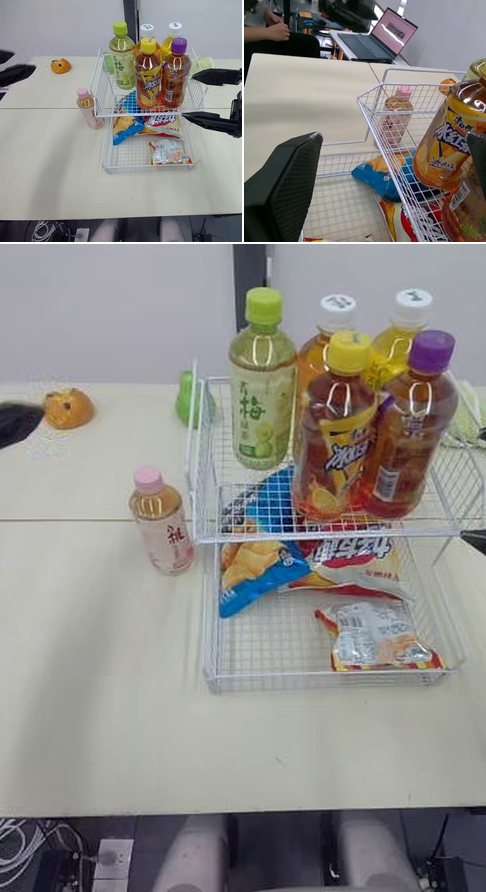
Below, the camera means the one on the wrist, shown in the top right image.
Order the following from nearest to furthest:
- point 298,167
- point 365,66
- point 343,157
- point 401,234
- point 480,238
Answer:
point 298,167
point 480,238
point 401,234
point 343,157
point 365,66

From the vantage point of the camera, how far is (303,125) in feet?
1.551

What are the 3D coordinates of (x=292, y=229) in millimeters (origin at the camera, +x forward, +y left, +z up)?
(71, 23, -35)

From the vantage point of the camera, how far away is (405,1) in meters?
1.276

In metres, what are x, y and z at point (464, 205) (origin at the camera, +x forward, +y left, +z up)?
(0.178, -0.086, -0.073)

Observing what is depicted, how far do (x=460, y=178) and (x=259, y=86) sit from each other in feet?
1.698

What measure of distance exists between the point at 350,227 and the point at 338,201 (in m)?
0.048

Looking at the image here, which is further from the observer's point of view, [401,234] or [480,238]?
[401,234]

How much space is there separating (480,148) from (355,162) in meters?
0.349

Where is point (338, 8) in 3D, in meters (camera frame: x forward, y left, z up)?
(0.371, 0.046, 0.196)

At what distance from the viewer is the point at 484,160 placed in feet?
0.280

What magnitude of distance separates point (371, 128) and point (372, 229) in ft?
0.562

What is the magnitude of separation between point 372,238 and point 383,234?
1.34 inches

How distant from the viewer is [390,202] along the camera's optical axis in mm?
307

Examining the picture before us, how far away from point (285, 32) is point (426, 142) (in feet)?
3.416

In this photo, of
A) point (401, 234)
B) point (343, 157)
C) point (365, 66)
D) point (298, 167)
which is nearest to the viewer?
point (298, 167)

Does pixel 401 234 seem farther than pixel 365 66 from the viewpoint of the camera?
No

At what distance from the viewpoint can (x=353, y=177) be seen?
396 millimetres

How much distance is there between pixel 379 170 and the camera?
32.8 cm

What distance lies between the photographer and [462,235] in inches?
7.07

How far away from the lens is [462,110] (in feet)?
0.565

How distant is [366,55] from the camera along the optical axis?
1.069 metres
